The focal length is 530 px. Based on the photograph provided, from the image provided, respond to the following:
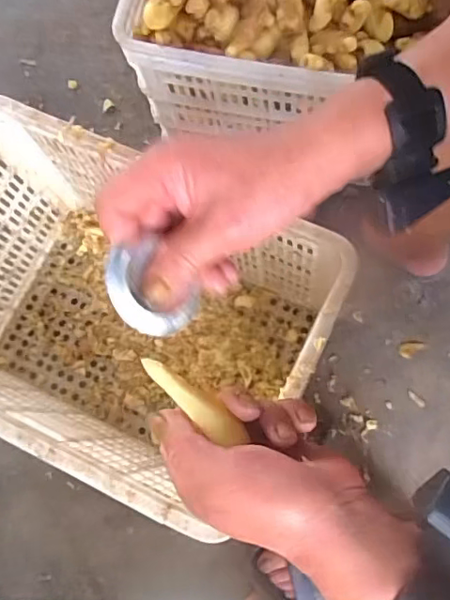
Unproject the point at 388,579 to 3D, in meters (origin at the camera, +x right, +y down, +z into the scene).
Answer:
(0.087, 0.147, 0.269)

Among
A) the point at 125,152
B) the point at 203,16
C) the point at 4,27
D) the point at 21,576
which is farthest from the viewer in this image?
the point at 4,27

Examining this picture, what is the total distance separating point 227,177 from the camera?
0.988 feet

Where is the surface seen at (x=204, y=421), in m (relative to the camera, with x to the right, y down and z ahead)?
(-0.012, 0.075, 0.325)

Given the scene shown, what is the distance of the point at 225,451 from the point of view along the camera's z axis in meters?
0.305

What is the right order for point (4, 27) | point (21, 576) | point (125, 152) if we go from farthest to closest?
point (4, 27)
point (21, 576)
point (125, 152)

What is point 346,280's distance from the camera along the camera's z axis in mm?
573

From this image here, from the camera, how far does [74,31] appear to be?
3.386ft

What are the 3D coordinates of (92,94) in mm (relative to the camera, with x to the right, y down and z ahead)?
(-236, -370, 989)

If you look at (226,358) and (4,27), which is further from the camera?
(4,27)

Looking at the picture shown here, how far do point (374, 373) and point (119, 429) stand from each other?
0.409 metres

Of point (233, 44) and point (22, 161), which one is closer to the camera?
point (233, 44)

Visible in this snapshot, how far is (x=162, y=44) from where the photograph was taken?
692 mm

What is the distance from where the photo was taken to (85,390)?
2.791 feet

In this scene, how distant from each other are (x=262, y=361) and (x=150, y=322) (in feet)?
1.702

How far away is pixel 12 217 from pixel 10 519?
461 millimetres

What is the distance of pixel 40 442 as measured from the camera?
570 millimetres

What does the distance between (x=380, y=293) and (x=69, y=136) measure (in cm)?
52.7

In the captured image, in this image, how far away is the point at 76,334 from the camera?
0.873 meters

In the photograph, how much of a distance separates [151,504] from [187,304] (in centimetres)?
29.7

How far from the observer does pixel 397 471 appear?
2.503ft

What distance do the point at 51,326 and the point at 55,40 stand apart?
54.7cm

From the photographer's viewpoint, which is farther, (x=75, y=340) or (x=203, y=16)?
(x=75, y=340)
